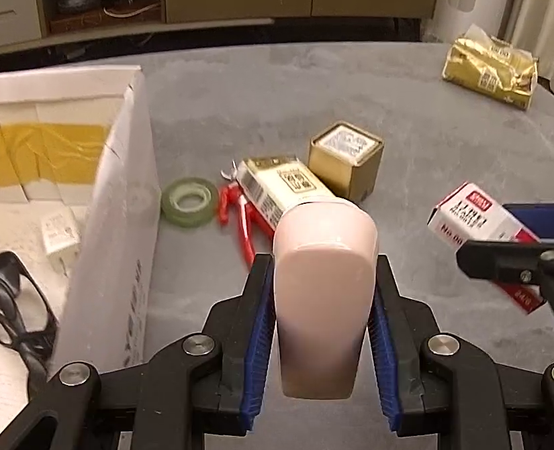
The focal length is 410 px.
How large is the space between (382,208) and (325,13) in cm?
135.8

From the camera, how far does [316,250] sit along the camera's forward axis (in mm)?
87

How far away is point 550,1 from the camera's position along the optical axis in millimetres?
1290

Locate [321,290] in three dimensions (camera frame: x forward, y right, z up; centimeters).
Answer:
(9.1, 1.0, -1.5)

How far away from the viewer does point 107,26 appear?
1305 mm

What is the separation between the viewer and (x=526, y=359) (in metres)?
0.23

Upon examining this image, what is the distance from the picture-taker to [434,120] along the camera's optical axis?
1.404 feet

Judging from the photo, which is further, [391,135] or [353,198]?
[391,135]

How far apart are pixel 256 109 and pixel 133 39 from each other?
1.38 metres

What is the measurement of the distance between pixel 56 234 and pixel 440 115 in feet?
1.34

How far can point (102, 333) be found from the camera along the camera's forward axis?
0.15m

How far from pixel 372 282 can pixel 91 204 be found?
0.384ft

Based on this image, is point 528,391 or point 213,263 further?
point 213,263

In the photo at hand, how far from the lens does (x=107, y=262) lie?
165mm

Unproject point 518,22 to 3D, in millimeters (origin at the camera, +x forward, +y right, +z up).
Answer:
(1467, 1092, 891)

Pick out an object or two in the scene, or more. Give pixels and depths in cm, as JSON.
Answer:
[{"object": "green tape roll", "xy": [189, 200], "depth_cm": 32.0}, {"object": "gold tin", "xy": [345, 158], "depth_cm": 29.3}, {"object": "white carton", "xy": [283, 190], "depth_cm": 28.3}, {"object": "pink stapler", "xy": [324, 302], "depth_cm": 9.2}, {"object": "gold bag", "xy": [491, 64], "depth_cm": 46.3}]

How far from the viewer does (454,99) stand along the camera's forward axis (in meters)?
0.47

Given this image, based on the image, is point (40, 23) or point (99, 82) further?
point (40, 23)
